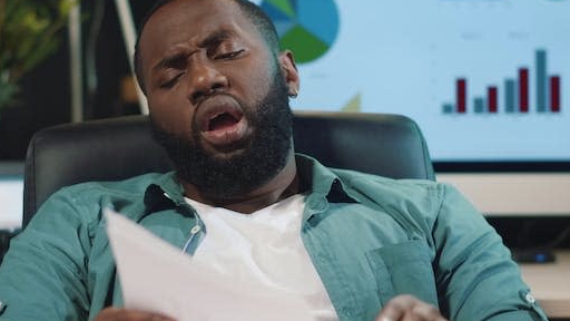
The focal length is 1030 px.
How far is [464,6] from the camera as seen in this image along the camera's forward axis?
200 centimetres

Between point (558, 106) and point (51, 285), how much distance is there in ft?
3.65

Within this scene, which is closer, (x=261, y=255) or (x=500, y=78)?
(x=261, y=255)

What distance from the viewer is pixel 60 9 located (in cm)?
288

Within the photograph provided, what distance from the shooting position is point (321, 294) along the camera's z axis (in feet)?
4.44

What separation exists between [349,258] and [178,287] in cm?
71

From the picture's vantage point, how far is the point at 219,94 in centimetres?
141

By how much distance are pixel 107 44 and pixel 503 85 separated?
2.30 metres

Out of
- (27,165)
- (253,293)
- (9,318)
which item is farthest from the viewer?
(27,165)

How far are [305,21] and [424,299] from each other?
786mm

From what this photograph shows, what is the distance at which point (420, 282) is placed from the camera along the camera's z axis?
1.37 m

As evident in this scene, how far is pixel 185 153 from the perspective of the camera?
1.43 metres

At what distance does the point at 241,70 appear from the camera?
4.77ft

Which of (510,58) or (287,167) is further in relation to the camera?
(510,58)

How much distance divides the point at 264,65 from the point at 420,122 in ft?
1.97

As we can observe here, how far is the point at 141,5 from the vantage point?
13.1ft

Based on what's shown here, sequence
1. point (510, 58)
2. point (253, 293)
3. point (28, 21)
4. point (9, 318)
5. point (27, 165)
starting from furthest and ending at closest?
point (28, 21) > point (510, 58) > point (27, 165) > point (9, 318) > point (253, 293)

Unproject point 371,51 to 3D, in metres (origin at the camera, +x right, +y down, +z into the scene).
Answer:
(0.17, -0.21, 2.00)

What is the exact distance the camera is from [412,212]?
1457mm

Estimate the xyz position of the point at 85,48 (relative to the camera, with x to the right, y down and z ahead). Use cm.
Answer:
(-76, -43, 392)

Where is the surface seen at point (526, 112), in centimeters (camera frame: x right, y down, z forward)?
(47, -9, 201)

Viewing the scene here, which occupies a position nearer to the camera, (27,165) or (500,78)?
(27,165)

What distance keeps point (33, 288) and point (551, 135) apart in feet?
3.66
